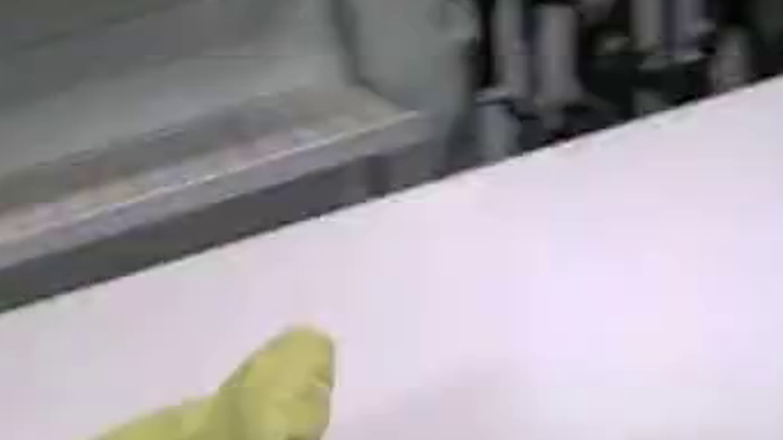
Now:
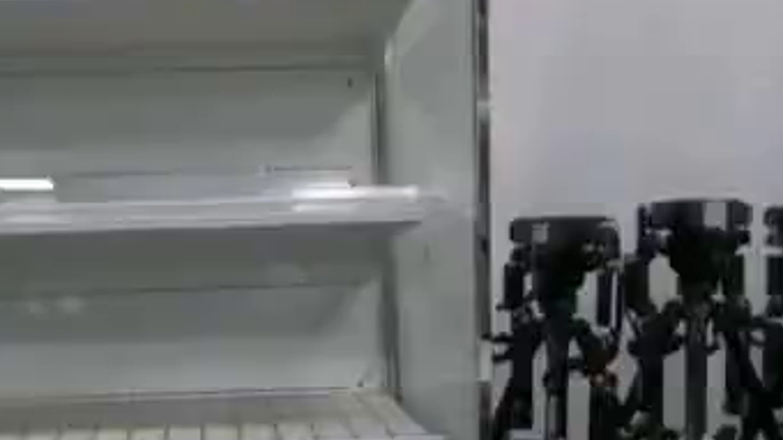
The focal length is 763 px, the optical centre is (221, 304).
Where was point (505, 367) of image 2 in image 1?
[475, 20]
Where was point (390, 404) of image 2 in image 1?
[358, 91]
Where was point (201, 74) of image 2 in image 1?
out of view
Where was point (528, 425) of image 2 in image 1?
[500, 79]
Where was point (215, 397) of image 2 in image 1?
[173, 132]
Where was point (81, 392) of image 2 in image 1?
[33, 163]
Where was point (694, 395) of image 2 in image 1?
[669, 5]
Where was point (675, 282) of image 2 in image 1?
out of view
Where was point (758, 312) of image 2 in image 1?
out of view
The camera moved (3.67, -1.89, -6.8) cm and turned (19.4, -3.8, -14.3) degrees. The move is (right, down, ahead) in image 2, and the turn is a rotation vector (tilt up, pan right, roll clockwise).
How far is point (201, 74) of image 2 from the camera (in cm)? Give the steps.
Match in image 1: out of view, so can't triangulate
Depth: about 147.6 cm
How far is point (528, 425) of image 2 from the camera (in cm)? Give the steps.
Match in image 1: (500, 79)
Lens distortion: small
Without the rotation = (500, 79) rotated by (-19.4, 3.8, 14.3) degrees = (566, 420)
Shift in x = 566 - 528 = 38 px
Pixels from centre = 566 - 221 = 345 px
Depth = (focal length * move right - pixels from centre * move ahead) / shift = (763 * 3.67 - 345 * (-6.8)) / 38 = (2800.21 - (-2346)) / 38 = 5146.21 / 38 = 135.4 cm
